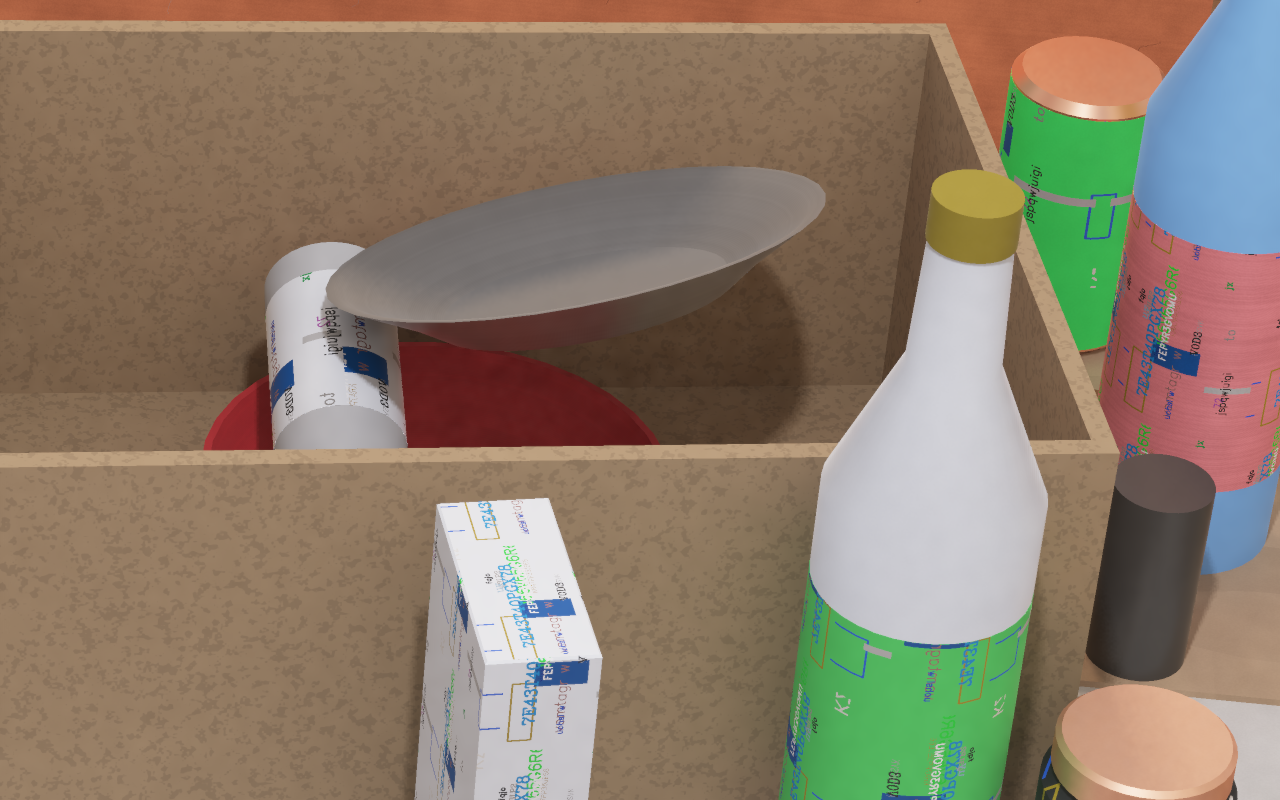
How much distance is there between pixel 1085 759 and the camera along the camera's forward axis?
1553 mm

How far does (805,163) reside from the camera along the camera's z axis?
1.840m

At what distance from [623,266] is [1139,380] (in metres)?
0.208

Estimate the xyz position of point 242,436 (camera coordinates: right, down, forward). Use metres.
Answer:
(-0.155, 0.014, 1.785)

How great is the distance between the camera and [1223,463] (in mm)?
1788

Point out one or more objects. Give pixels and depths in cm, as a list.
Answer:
- bottle (925, 541): 149.4 cm
- cylinder (1150, 567): 172.6 cm

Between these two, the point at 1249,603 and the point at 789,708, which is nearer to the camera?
the point at 789,708

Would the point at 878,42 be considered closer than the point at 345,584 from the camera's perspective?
No

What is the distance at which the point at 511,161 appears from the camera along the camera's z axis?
1819mm

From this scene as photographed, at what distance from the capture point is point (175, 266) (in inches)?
71.80

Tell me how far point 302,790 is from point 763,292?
1.185 ft

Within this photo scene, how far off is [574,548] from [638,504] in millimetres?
27

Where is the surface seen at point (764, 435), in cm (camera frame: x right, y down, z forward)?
(5.1, 1.4, 186.8)

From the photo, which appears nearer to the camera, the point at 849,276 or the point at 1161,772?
the point at 1161,772

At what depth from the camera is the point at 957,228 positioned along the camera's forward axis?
1454mm

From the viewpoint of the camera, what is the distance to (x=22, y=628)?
5.090ft

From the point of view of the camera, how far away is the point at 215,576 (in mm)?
1551

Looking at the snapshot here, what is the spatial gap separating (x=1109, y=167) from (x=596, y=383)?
229mm
